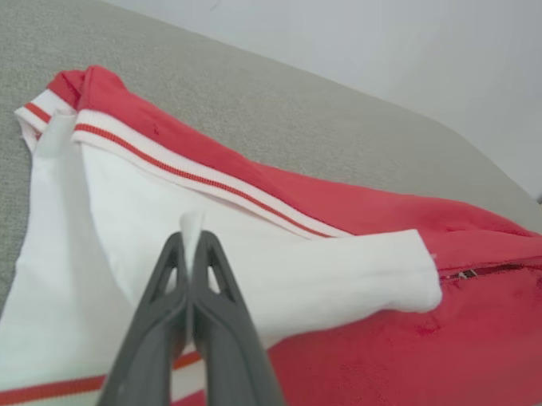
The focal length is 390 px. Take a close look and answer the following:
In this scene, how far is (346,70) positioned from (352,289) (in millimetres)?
677

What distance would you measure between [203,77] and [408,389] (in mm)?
235

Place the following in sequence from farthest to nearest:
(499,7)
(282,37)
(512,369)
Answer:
(499,7) → (282,37) → (512,369)

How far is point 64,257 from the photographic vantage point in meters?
0.13

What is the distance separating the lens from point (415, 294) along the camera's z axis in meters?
0.17

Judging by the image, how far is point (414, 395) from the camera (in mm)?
189

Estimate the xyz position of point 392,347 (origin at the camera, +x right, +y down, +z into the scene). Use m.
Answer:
(0.056, 0.068, 0.200)

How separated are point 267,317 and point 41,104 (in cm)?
13.5

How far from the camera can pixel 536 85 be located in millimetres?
994

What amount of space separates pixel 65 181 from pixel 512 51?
962 millimetres

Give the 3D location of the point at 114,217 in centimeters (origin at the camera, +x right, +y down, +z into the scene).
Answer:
(-5.6, 0.5, 13.4)

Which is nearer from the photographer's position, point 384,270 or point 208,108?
point 384,270

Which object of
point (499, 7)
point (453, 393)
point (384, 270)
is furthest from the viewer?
point (499, 7)

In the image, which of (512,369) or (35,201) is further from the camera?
(512,369)

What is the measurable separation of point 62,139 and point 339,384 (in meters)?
0.15

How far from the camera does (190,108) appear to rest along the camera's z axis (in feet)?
0.82

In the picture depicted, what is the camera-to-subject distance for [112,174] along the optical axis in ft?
0.47

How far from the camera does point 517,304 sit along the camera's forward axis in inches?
11.49

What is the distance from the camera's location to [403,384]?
189 mm

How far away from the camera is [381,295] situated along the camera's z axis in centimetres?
16.6

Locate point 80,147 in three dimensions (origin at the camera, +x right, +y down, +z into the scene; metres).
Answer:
(-0.074, -0.022, 0.141)

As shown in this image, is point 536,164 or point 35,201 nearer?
point 35,201

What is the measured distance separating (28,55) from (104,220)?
0.442 feet
